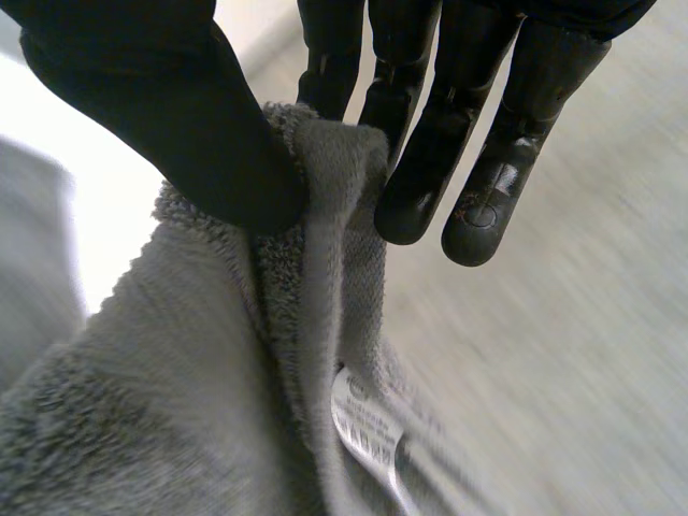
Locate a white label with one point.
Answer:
(366, 430)

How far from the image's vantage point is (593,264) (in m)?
0.529

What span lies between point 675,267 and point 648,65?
0.269m

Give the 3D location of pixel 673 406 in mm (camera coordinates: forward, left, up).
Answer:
(466, -370, -169)

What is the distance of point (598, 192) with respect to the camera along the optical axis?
0.544 m

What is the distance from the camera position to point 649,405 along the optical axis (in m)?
0.475

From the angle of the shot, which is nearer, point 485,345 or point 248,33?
point 485,345

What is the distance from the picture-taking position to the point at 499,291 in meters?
0.573

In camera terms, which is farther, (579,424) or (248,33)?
(248,33)

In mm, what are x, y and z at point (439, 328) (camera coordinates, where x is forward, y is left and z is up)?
(599, -140, -105)

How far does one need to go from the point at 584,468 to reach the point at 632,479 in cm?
4.7

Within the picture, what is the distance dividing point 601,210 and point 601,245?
47 mm

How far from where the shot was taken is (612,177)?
0.539 meters

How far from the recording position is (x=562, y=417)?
509 millimetres

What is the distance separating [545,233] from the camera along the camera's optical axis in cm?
56.2

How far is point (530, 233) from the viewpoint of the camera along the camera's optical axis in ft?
1.871

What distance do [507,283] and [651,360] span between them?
179mm
